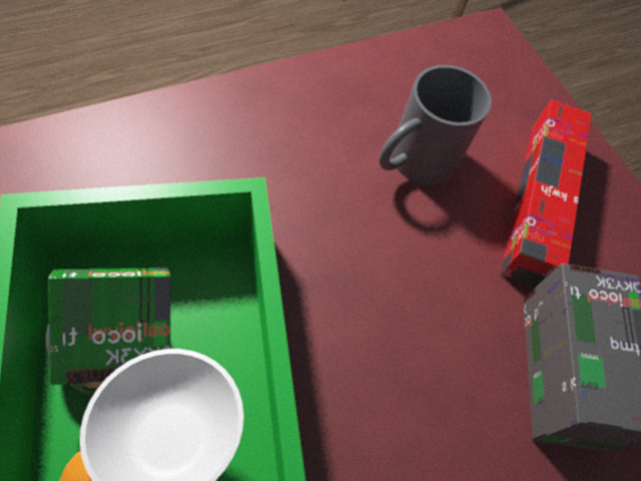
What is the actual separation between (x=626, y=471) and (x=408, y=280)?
229mm

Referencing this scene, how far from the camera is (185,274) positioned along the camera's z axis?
1.632ft

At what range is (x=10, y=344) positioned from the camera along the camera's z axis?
39.4cm

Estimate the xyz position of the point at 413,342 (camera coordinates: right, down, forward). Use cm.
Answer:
(7.9, 8.7, 49.5)

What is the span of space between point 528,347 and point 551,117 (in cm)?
23.2

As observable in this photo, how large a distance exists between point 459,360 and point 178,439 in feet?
0.79

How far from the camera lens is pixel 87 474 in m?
0.36

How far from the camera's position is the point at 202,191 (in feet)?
1.49

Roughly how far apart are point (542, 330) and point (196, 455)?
290 mm

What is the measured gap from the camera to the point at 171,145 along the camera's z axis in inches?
22.17

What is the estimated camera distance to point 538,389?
18.48 inches

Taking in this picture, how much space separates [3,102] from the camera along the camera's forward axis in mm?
1586

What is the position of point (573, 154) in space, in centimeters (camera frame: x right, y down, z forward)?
(24.1, -8.2, 55.6)

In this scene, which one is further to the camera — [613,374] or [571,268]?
[571,268]

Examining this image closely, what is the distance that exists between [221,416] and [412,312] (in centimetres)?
19.8

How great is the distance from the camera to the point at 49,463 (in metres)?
0.41

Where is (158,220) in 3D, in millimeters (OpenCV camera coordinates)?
(-134, -16, 477)

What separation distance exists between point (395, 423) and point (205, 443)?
15.7cm

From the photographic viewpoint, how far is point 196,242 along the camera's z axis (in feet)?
1.68
